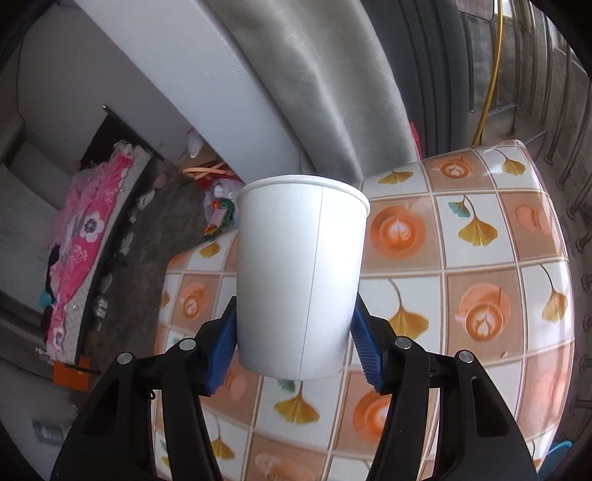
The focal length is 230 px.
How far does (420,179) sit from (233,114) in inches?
22.01

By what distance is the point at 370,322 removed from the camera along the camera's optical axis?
0.089m

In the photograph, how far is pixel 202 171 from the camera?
83.6 centimetres

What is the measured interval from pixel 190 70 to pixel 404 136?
597 mm

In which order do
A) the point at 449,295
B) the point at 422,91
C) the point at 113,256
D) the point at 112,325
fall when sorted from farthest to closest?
the point at 113,256 → the point at 112,325 → the point at 422,91 → the point at 449,295

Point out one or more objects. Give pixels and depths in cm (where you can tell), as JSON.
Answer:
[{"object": "grey curtain", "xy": [332, 93], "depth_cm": 43.0}, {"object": "tiled table", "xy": [480, 281], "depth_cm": 17.0}, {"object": "white paper cup", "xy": [299, 274], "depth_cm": 8.7}, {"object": "pink bedspread", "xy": [85, 237]}]

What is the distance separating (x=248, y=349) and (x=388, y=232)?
0.204 m

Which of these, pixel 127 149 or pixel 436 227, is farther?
pixel 127 149

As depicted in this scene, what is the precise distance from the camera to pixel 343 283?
0.305ft

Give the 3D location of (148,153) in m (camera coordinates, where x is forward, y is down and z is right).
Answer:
(1.613, -0.825, -1.307)

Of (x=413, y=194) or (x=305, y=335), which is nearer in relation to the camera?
(x=305, y=335)

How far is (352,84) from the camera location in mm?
413

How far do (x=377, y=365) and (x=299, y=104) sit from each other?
536 millimetres

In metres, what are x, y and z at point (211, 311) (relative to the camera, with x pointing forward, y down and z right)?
(0.295, 0.092, -0.116)

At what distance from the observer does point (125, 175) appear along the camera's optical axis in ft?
4.734

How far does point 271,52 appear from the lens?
0.351m

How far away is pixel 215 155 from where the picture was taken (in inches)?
32.28

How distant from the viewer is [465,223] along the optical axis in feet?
0.660
